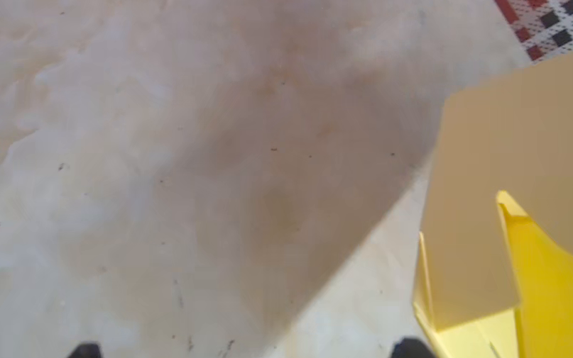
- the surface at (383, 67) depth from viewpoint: 0.465 m
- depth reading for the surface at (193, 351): 0.279 m
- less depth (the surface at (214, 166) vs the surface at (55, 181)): the surface at (55, 181)
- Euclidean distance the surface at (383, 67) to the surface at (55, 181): 0.320 m
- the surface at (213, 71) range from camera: 0.340 m
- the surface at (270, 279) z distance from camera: 0.321 m
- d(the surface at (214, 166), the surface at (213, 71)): 0.069 m
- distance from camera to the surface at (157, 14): 0.324 m
